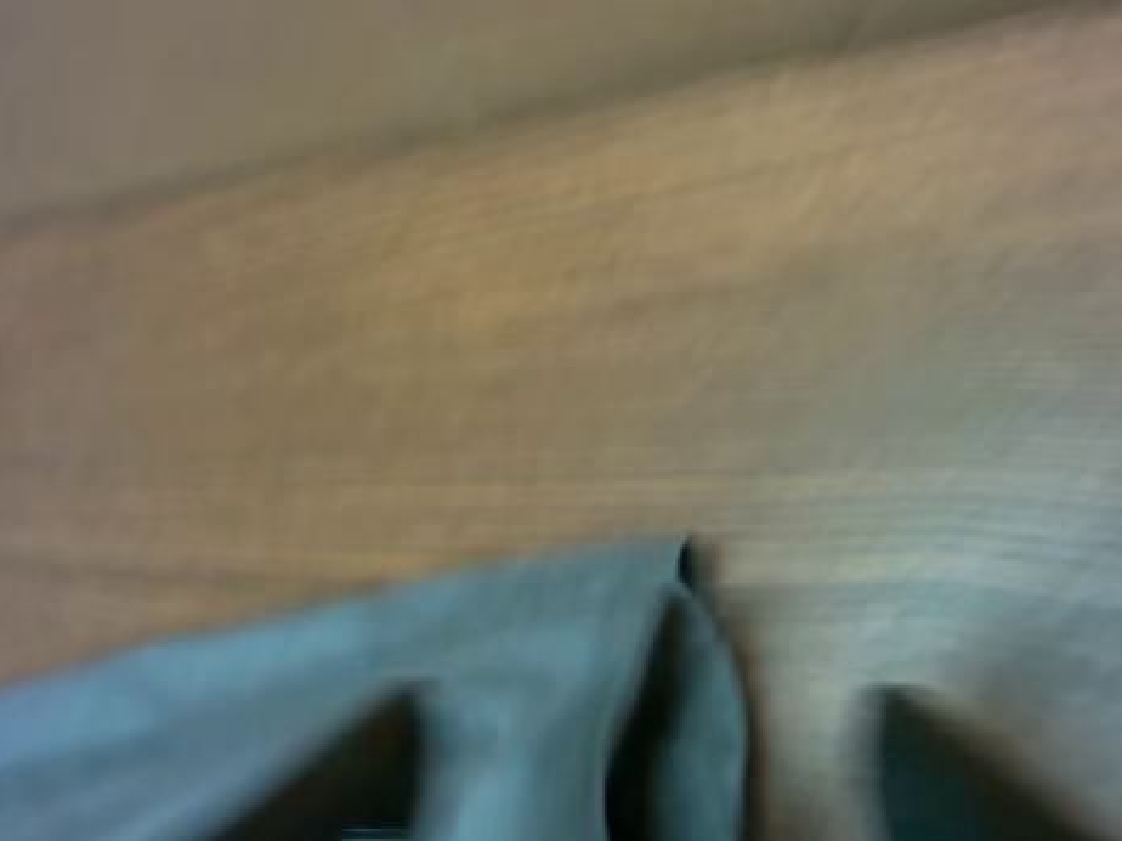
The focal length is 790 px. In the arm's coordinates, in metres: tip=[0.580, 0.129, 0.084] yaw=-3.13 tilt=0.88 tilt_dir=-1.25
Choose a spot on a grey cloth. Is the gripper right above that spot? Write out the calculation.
Grey cloth: at (74, 776)
Spot straight below the gripper: (790, 741)
Gap right in the picture ≈ -0.230 m
Gap up in the picture ≈ -0.010 m
Picture right, in the arm's axes = (cos(yaw), sin(yaw)) = (cos(-3.13), sin(-3.13)) = (-1.000, -0.012)
Picture up, in the arm's axes = (-sin(yaw), cos(yaw)) = (0.012, -1.000)
Move = gap right × picture right + gap up × picture up = -0.230 × (-1.000, -0.012) + (-0.010) × (0.012, -1.000) = (0.230, 0.013) m
Target = tip + move = (0.580, 0.129) + (0.230, 0.013) = (0.810, 0.142) m
Length of the move = √(0.230² + 0.013²) = 0.230 m
Lined up (within 0.02 m)? 0.230 ≥ 0.02, so no
